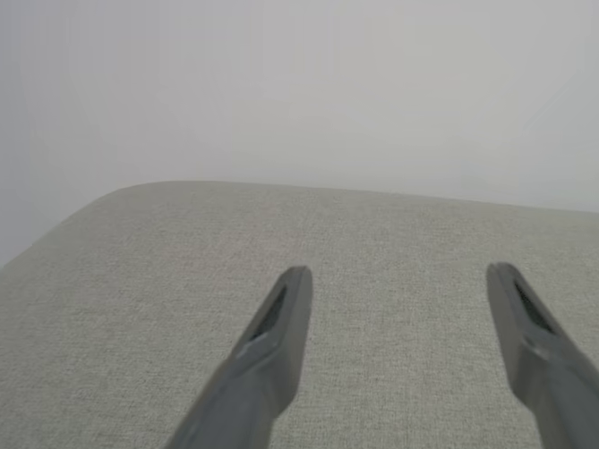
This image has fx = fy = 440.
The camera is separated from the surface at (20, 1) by 22.4 in.
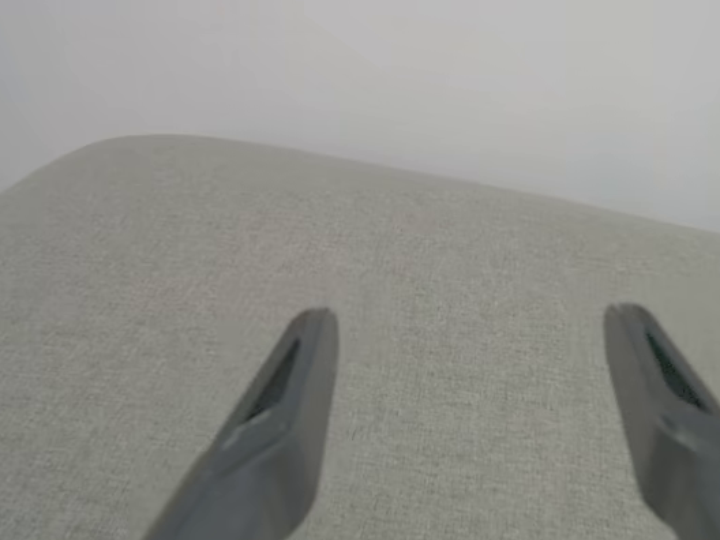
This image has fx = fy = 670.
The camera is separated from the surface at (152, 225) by 15.4 in.
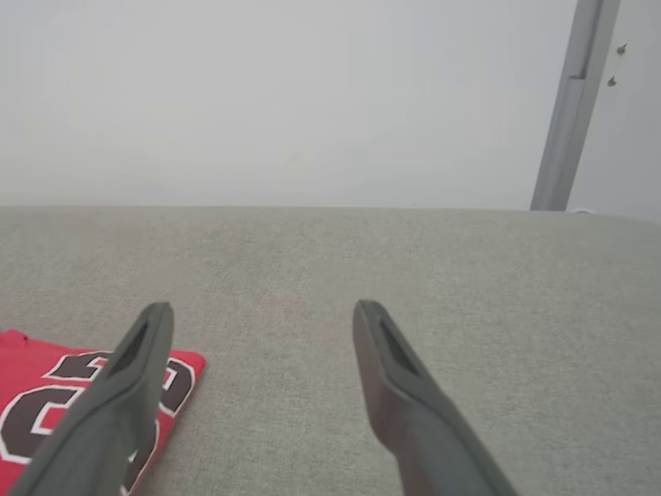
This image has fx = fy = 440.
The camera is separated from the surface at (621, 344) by 12.6 in.
